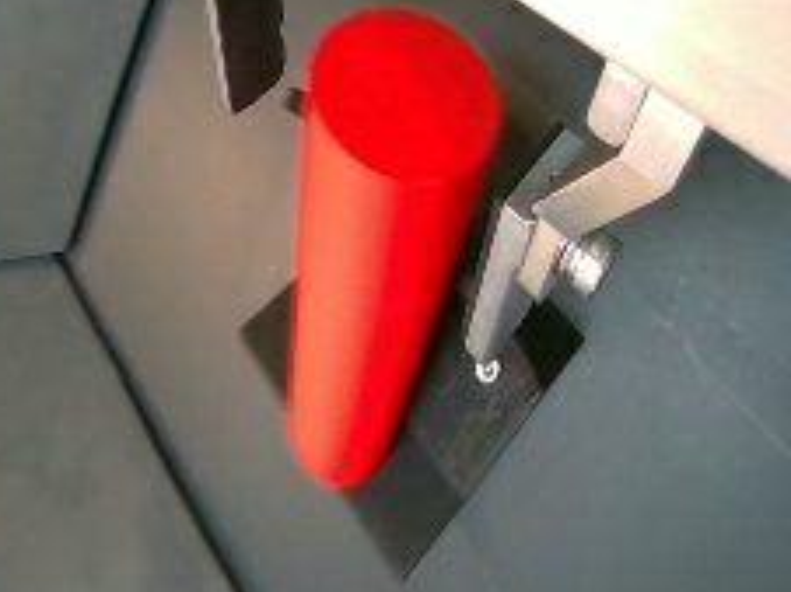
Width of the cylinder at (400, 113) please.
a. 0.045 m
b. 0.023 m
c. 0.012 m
a. 0.045 m

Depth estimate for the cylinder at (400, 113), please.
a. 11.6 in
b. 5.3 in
b. 5.3 in

